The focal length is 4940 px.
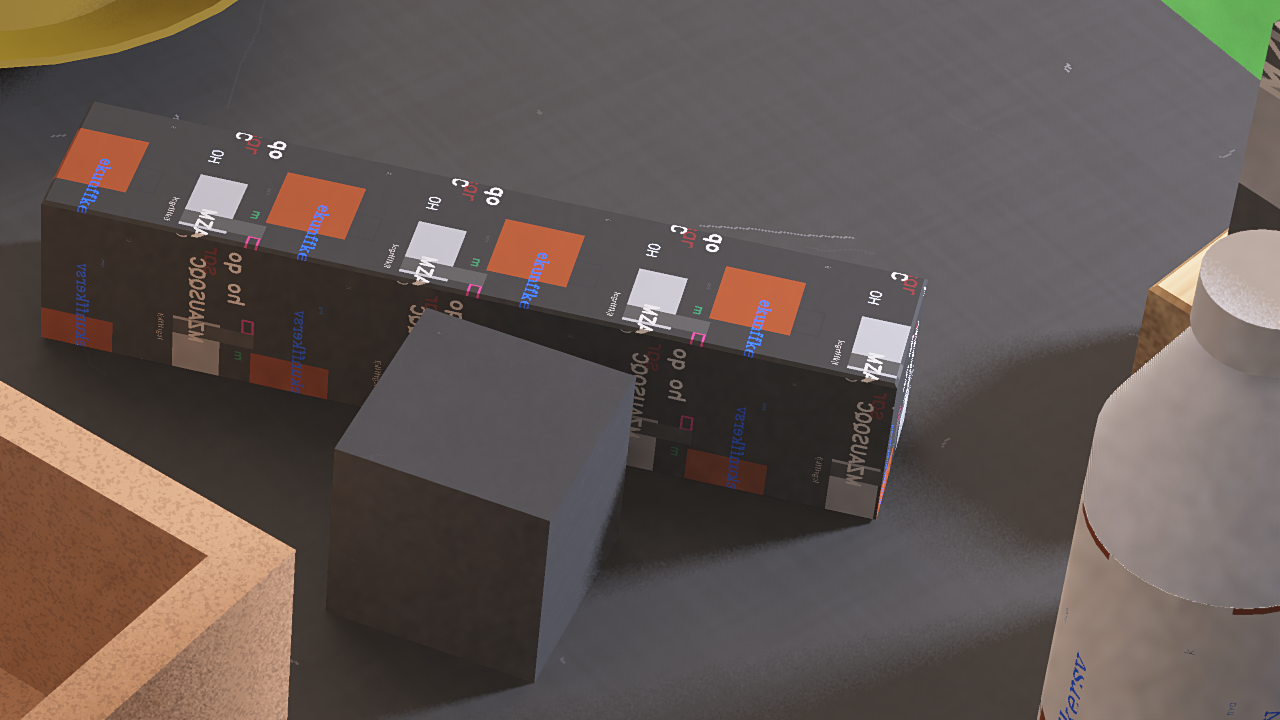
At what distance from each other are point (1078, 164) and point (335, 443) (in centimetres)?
21.9

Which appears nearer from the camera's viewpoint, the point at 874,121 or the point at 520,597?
the point at 520,597

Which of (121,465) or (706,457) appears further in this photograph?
(706,457)

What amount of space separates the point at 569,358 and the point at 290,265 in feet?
0.248

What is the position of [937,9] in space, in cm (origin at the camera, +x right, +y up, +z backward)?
(7.8, 9.2, -130.2)

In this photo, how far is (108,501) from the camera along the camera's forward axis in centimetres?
103.8

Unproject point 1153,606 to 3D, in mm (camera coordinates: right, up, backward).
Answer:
(106, -51, -1018)

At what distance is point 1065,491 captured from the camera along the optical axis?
1.171 metres

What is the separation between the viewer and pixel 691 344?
1.135m

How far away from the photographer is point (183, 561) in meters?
1.034

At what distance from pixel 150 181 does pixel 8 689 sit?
13.5cm

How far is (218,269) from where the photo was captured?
1.153 m

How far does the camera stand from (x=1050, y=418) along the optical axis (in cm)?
119.0

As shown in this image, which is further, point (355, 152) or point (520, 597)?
point (355, 152)

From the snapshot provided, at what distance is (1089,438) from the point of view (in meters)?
1.186

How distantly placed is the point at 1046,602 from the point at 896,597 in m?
0.035

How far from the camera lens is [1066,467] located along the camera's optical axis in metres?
1.178
